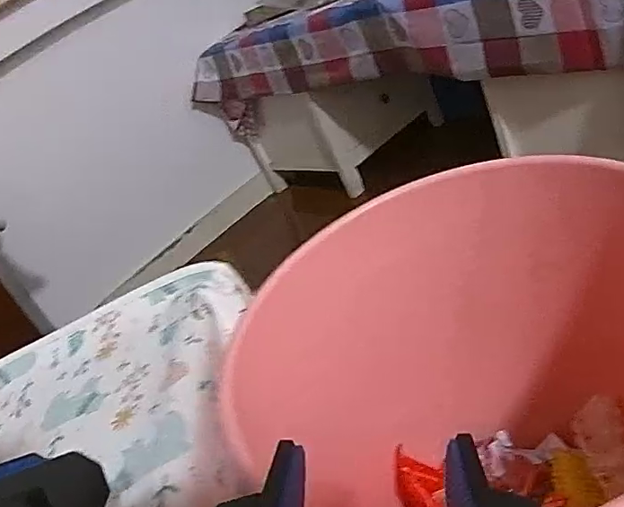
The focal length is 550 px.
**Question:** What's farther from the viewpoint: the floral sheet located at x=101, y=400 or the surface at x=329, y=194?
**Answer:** The surface at x=329, y=194

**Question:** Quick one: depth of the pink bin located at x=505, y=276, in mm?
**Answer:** 315 mm

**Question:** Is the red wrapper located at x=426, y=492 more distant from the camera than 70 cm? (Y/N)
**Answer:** N

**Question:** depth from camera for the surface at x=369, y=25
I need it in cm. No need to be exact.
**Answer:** 110 cm

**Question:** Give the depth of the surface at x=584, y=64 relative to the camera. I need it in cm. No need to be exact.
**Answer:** 82 cm

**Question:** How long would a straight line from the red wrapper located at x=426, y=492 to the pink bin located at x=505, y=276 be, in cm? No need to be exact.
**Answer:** 14 cm

